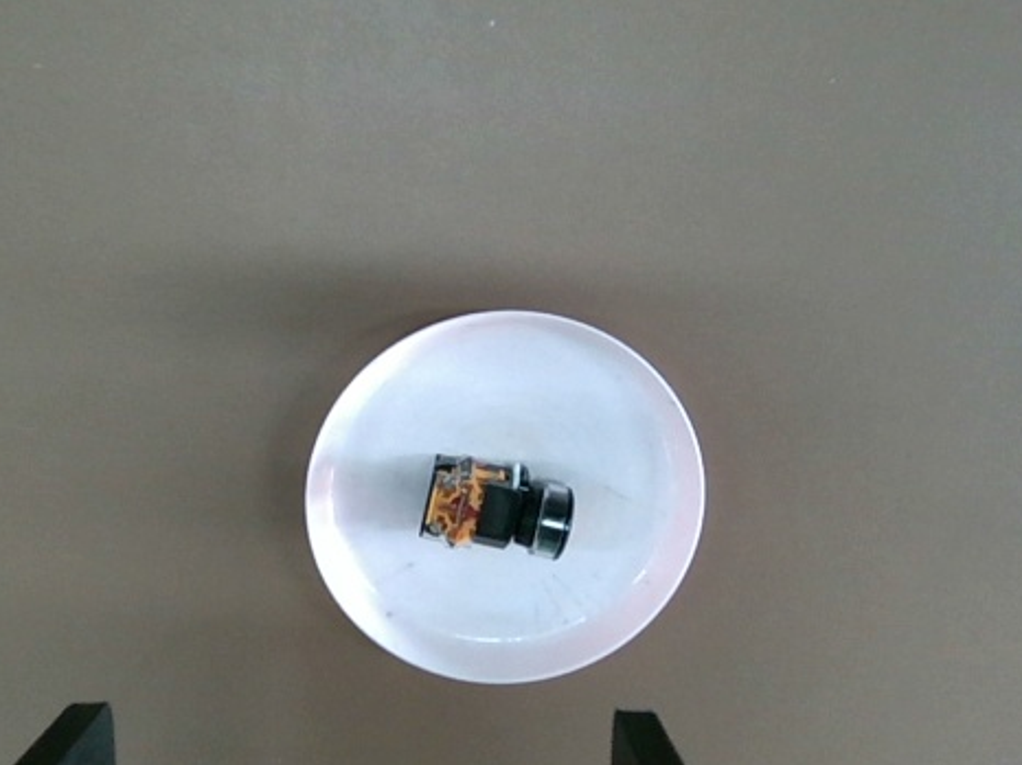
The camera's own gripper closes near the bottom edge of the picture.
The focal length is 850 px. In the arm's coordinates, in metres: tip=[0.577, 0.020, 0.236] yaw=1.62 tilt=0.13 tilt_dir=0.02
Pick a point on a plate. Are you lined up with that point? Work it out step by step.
Plate: at (540, 391)
Spot straight below the gripper: (399, 422)
Gap right in the picture ≈ 0.065 m
Gap up in the picture ≈ 0.015 m
Picture right, in the arm's axes = (cos(yaw), sin(yaw)) = (cos(1.62), sin(1.62)) = (-0.049, 0.999)
Picture up, in the arm's axes = (-sin(yaw), cos(yaw)) = (-0.999, -0.049)
Move = gap right × picture right + gap up × picture up = 0.065 × (-0.049, 0.999) + 0.015 × (-0.999, -0.049) = (-0.018, 0.064) m
Goal = tip + move = (0.577, 0.020) + (-0.018, 0.064) = (0.559, 0.084) m
Length of the move = √((-0.018)² + 0.064²) = 0.066 m
Lined up (within 0.02 m)? 0.066 ≥ 0.02, so no
